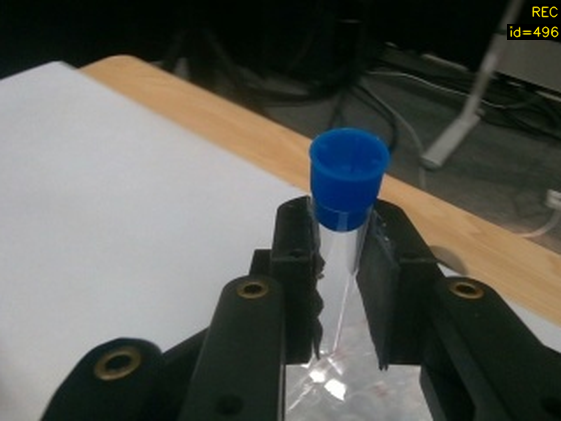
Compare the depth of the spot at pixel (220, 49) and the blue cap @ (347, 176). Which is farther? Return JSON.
{"estimate": "spot at pixel (220, 49)"}
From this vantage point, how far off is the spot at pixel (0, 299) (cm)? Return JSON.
{"estimate_cm": 28.3}
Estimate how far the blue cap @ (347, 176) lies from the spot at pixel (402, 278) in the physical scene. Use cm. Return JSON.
{"estimate_cm": 2.2}
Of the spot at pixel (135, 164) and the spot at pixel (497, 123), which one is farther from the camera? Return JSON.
{"estimate": "spot at pixel (497, 123)"}
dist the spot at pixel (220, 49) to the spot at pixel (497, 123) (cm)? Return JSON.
{"estimate_cm": 117.8}
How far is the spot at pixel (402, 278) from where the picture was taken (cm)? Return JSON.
{"estimate_cm": 7.1}
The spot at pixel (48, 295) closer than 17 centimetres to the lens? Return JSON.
{"estimate": false}
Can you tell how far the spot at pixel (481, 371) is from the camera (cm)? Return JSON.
{"estimate_cm": 4.9}
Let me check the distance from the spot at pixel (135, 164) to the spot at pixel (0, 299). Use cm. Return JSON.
{"estimate_cm": 16.3}
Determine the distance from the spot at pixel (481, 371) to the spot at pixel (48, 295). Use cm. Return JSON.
{"estimate_cm": 31.0}
